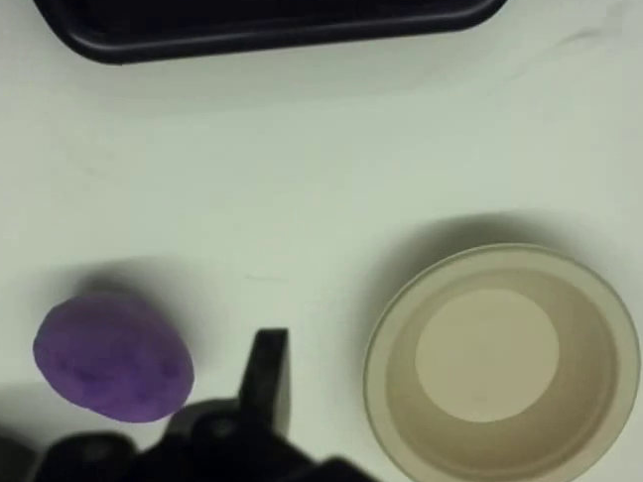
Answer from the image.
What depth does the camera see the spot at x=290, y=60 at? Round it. About 16 in.
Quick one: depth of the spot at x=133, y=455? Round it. About 4 in.
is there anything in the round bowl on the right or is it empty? The round bowl is empty.
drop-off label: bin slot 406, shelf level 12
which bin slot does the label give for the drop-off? The label gives bin slot 406.
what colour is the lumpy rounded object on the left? Purple
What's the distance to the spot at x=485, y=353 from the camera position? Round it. About 17 in.
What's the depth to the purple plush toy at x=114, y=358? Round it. About 15 in.
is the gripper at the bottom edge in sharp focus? No, the gripper at the bottom edge looks blurry.
